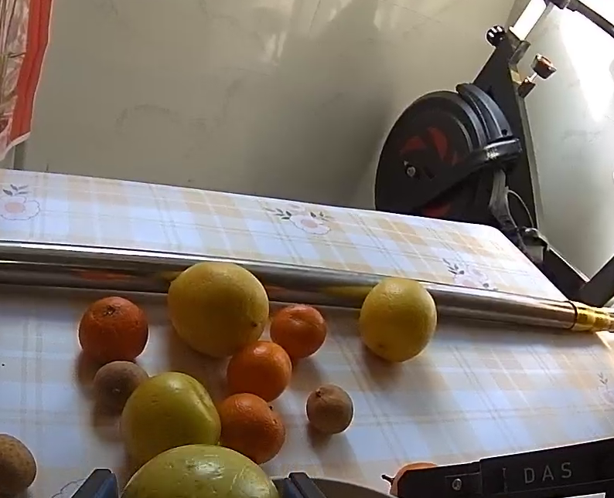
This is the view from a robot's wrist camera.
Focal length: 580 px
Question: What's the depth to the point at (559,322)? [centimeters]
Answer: 55 centimetres

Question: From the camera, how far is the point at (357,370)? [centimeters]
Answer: 39 centimetres

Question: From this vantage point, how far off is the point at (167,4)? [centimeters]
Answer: 129 centimetres

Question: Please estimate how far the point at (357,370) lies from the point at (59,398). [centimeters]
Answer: 20 centimetres

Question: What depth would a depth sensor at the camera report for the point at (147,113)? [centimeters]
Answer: 142 centimetres

